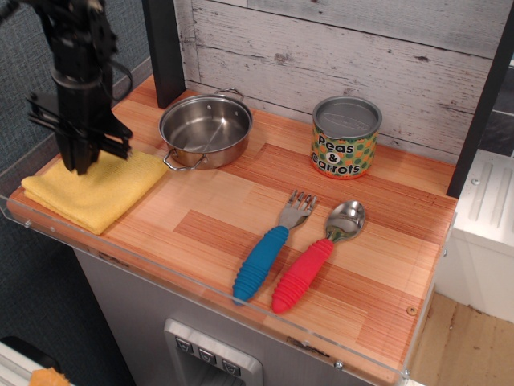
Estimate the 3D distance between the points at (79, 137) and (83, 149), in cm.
1.2
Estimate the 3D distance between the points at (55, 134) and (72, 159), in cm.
3.5
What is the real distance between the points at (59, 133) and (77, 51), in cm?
9.5
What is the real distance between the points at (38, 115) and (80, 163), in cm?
5.8
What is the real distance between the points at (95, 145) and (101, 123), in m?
0.026
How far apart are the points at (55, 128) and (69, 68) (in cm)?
7.3
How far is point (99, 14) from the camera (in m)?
0.372
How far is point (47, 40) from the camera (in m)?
0.390
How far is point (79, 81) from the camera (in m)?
0.405
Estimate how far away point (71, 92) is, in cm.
41.4
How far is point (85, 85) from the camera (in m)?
0.404
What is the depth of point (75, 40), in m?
0.386
